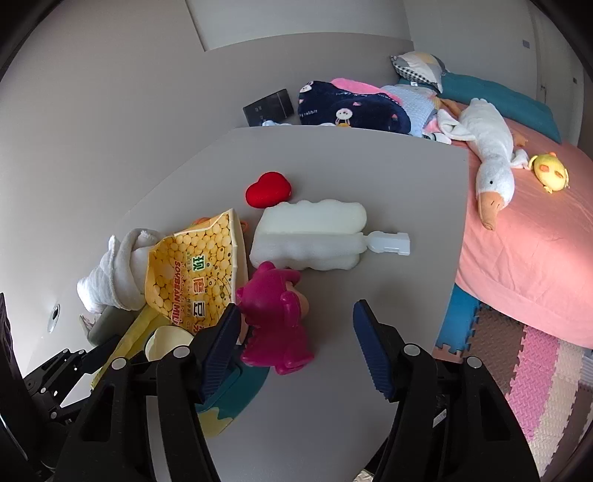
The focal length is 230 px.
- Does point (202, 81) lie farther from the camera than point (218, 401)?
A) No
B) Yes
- B)
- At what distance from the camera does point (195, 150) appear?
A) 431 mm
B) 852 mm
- A)
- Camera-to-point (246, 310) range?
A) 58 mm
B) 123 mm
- B)
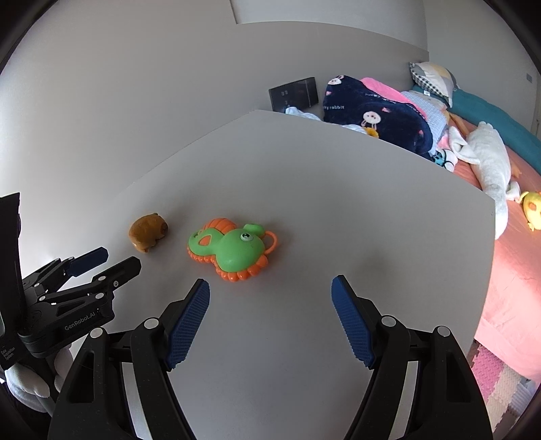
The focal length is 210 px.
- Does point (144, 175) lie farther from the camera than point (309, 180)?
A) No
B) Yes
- B)
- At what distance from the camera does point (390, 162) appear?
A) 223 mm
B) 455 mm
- A)
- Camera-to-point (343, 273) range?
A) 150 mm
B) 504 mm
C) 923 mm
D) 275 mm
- A)
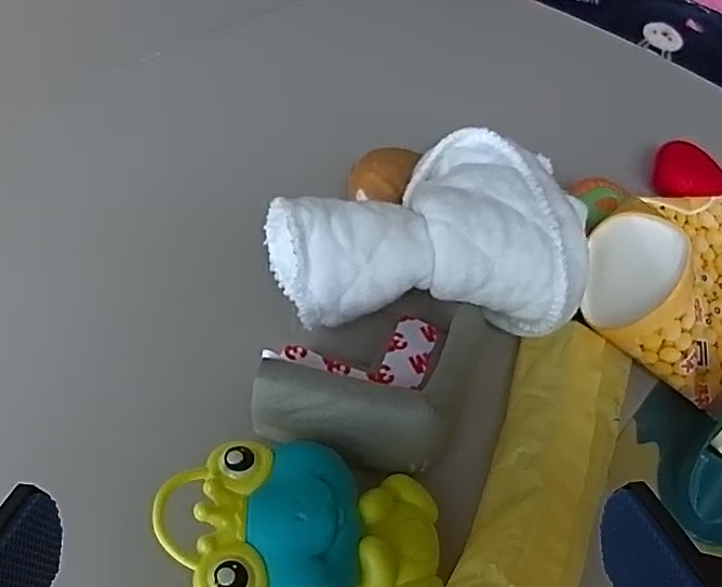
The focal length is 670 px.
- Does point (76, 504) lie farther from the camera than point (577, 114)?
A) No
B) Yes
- A)
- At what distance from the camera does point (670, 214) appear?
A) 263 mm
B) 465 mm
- A)
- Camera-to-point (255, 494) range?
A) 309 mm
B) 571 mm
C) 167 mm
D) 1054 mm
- C)
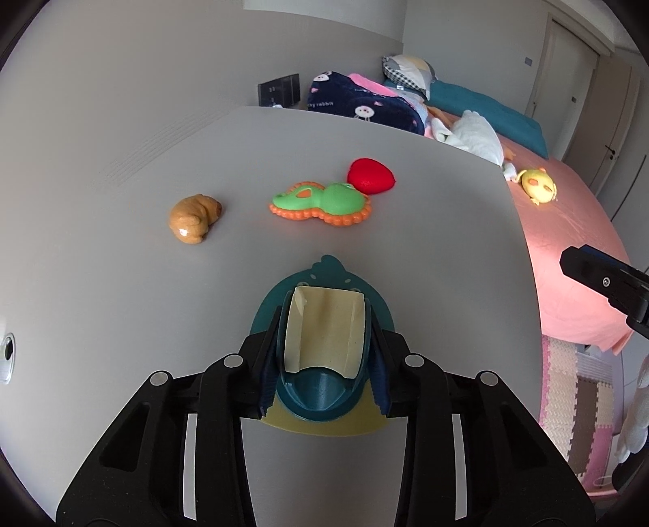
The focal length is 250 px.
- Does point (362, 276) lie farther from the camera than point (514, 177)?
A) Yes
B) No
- B)
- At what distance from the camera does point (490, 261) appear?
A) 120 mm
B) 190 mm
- B)
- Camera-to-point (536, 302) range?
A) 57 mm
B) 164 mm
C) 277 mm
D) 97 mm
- B)
